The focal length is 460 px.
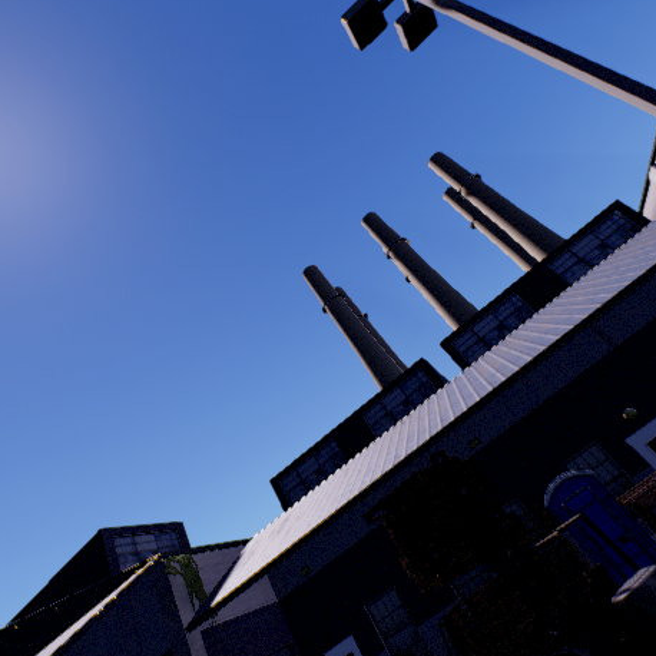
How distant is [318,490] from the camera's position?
20835 millimetres

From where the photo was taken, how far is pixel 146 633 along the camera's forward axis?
16.9 m

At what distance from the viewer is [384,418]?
81.6 feet

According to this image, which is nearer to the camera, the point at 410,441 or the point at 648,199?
the point at 410,441

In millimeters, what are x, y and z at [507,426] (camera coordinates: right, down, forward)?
(7022, 3735, 19409)

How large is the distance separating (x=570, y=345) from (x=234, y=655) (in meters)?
17.0

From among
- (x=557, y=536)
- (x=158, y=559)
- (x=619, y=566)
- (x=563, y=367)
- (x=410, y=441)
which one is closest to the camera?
(x=557, y=536)

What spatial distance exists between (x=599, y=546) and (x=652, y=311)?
9933 millimetres

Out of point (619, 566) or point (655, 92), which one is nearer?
point (655, 92)

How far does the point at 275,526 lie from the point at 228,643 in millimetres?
4406

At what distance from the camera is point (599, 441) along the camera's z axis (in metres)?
18.0

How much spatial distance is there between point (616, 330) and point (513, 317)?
5.21 meters

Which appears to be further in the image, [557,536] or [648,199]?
[648,199]

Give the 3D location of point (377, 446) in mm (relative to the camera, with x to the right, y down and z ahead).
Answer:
(1939, 4746, 19900)

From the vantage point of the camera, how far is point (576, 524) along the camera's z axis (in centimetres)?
1297

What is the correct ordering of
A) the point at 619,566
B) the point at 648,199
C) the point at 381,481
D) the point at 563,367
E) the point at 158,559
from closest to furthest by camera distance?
the point at 619,566
the point at 381,481
the point at 158,559
the point at 563,367
the point at 648,199

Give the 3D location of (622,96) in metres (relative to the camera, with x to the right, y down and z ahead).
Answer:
(3.54, -2.82, 5.55)

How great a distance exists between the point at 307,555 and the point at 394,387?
8862 mm

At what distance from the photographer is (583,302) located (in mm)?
15397

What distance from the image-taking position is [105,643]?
17543 mm

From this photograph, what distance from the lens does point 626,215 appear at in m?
22.3

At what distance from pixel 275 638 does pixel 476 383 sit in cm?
1321

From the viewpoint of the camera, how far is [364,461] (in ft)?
62.0
